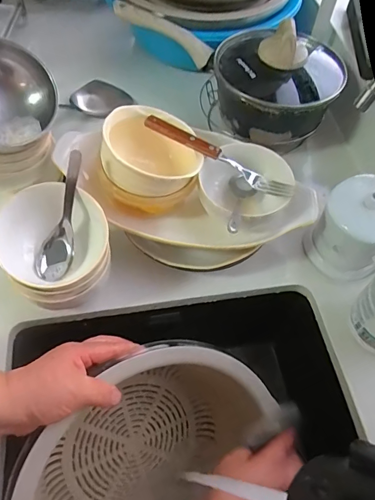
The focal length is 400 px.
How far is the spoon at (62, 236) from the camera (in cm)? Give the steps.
Edges: (81, 155), (39, 278)
Real size across the view ≈ 13.8 cm
Apparent size = √((81 − 39)² + (278 − 155)²) = 130 px
Distance from the camera = focal length × real size ÷ apparent size = 400 × 13.8 ÷ 130 = 42.5 cm
